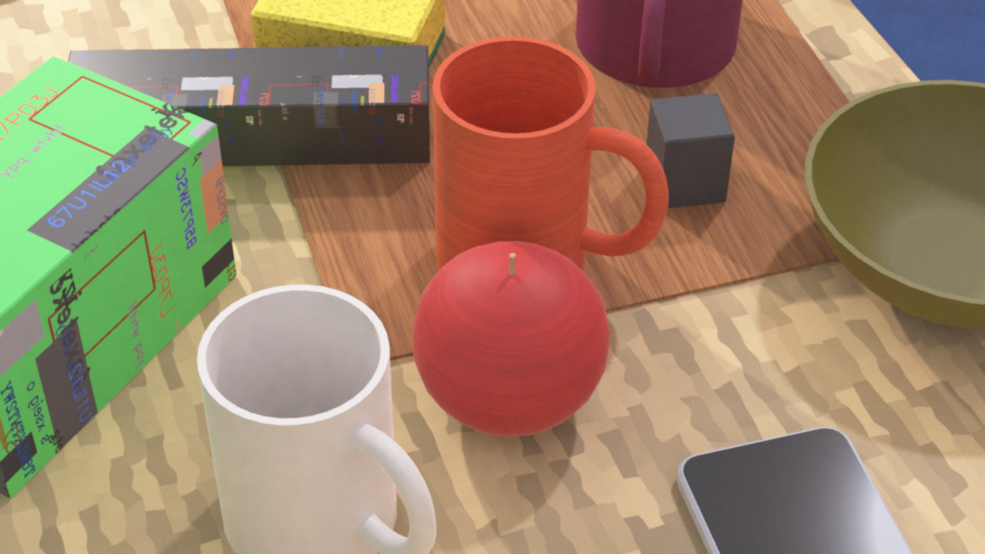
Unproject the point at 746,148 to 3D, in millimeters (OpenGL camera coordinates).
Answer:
(127, 64, -881)

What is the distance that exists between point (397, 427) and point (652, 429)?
4.29 inches

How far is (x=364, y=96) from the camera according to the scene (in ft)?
2.780

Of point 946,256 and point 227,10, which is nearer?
point 946,256

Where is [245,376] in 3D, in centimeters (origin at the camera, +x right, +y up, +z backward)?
(-9.7, -3.9, -69.7)

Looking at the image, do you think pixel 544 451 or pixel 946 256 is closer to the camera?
pixel 544 451

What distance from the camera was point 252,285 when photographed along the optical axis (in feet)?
2.668

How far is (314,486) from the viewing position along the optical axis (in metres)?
0.655

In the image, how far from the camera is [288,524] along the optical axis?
2.197 feet

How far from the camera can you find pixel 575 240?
78.7cm

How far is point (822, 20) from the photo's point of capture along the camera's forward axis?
962mm

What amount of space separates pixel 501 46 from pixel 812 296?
18.4cm

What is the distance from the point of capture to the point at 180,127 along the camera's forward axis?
750 mm

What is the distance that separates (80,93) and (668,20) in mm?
296

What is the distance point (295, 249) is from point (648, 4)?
0.205m

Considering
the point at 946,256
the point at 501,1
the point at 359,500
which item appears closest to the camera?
the point at 359,500

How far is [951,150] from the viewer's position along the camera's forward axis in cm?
85.0

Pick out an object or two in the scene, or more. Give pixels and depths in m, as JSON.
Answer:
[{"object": "mug", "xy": [527, 166], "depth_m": 0.738}, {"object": "box", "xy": [289, 99], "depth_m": 0.845}]
